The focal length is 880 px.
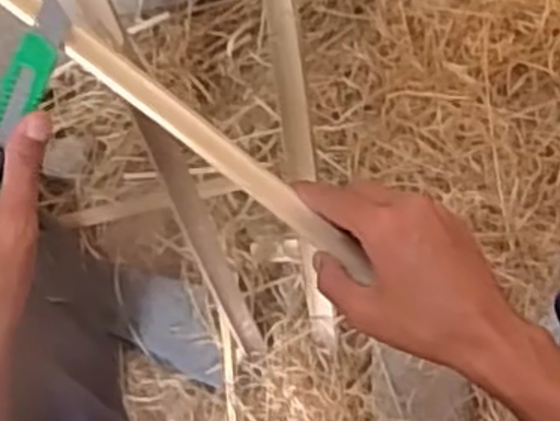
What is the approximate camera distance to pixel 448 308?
50.2 cm

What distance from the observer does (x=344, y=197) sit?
0.544m

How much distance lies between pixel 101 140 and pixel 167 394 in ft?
1.061

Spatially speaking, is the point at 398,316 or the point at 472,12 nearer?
the point at 398,316

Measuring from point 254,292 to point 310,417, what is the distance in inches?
6.23

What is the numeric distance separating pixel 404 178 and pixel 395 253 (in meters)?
0.502

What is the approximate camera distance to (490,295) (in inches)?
19.94

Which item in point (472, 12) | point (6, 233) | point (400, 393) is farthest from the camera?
point (472, 12)

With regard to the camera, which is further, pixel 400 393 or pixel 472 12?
pixel 472 12

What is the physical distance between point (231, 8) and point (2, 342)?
28.12 inches

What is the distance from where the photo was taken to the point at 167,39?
1.104 metres

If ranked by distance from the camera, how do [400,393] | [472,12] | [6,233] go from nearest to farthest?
[6,233], [400,393], [472,12]

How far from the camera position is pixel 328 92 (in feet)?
3.571

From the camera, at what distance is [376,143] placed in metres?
1.036

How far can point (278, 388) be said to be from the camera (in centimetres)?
99.1

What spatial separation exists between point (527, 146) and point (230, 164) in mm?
547

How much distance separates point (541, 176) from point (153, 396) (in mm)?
517

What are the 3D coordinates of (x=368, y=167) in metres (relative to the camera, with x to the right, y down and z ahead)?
(0.104, -0.049, 1.022)

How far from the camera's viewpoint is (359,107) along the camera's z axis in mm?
1068

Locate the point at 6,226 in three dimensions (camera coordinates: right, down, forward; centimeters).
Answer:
(-15.0, 0.9, 49.8)

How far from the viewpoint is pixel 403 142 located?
1.022 metres

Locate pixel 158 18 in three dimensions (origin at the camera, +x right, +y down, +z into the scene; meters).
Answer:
(-0.147, -0.233, 1.100)

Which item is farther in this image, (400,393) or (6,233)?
(400,393)
